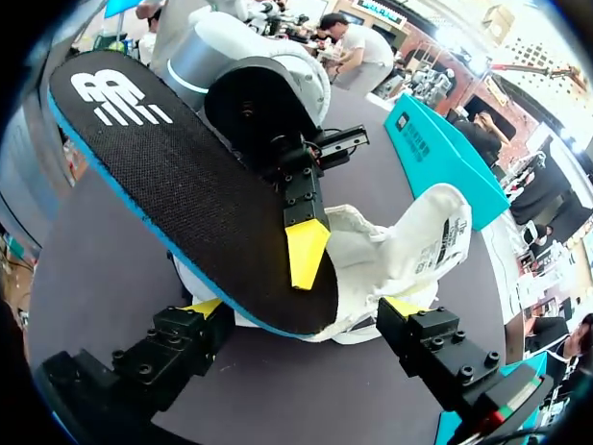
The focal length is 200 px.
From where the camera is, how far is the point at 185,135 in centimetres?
7.0

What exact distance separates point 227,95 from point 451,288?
41.6 cm

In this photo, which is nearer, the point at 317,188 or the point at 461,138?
the point at 317,188

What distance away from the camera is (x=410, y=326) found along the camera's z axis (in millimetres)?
66

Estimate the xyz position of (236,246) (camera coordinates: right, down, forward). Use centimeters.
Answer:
(-2.5, 1.0, 8.0)

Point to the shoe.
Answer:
(409, 250)

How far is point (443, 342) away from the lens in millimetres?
49

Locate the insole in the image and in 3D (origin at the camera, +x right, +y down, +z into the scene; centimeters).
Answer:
(178,172), at (-4.3, -1.8, 6.3)

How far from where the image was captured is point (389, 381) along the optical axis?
0.168 m

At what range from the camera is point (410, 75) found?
3232 mm

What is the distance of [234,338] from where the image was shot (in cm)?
16.6

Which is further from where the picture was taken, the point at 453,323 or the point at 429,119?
the point at 429,119

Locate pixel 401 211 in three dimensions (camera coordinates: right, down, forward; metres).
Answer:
(0.192, -0.020, 0.337)

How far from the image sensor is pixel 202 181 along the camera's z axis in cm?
7.3

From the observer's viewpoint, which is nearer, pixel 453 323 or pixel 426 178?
pixel 453 323

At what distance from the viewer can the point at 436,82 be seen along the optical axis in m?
2.806

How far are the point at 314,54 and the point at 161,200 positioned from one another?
2711mm

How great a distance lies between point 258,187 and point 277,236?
0.029m

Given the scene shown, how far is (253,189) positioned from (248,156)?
0.066 m
